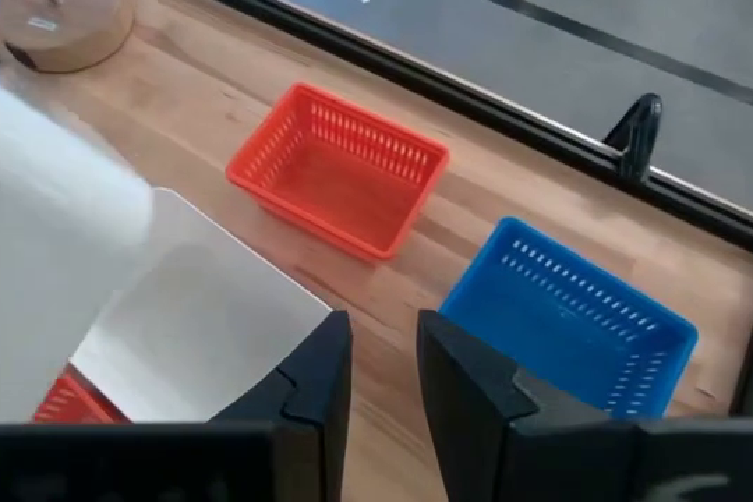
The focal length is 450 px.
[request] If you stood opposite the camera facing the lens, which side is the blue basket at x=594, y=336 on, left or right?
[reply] Left
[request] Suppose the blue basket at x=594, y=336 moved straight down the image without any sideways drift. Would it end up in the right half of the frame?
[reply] Yes
